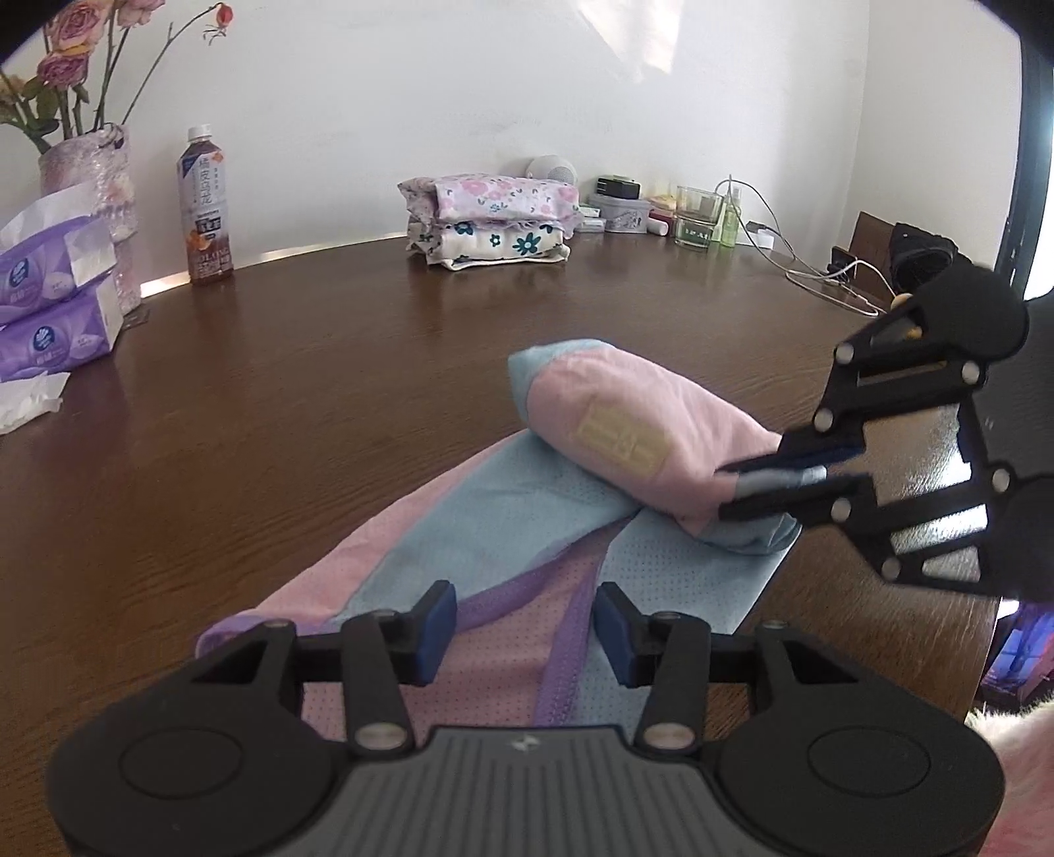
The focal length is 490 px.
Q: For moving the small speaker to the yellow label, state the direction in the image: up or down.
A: down
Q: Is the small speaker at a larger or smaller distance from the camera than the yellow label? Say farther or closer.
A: farther
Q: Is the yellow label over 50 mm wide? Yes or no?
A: no
